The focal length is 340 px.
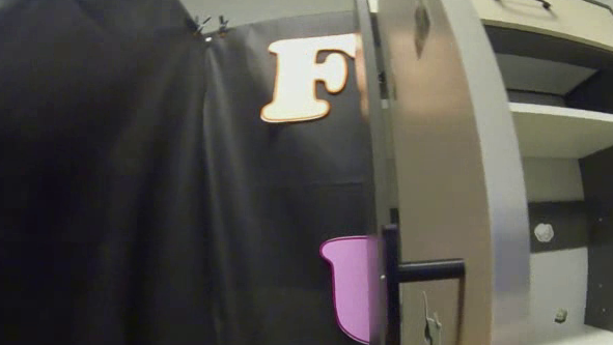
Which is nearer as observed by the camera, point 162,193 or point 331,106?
point 162,193

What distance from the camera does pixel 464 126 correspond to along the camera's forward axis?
119 millimetres

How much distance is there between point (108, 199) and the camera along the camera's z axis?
0.458 metres

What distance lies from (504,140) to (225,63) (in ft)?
3.138

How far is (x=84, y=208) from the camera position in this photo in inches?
15.68

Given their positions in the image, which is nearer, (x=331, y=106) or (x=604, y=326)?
(x=604, y=326)

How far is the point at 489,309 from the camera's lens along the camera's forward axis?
89 mm

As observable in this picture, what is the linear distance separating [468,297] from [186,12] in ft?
3.188

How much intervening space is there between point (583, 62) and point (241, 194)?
0.833 meters

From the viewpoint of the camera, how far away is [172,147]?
2.297 ft

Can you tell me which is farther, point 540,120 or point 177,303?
point 177,303

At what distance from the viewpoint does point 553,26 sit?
1.254ft

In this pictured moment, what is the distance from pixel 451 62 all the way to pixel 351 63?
788 mm

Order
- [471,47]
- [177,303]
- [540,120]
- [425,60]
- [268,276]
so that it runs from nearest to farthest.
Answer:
[471,47] < [425,60] < [540,120] < [177,303] < [268,276]

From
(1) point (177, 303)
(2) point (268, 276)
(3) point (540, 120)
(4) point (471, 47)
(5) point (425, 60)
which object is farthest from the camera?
(2) point (268, 276)

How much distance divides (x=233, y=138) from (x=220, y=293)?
0.447 m

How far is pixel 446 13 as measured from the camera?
0.390ft

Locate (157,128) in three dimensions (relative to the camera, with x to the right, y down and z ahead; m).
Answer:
(-0.308, -0.111, 0.636)

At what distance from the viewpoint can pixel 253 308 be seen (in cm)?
72.9

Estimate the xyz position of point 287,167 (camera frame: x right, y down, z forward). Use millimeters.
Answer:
(-46, -15, 815)

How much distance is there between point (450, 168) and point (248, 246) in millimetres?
694

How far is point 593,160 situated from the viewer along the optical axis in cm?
52.1

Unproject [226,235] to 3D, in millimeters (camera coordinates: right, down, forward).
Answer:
(-198, 171, 783)
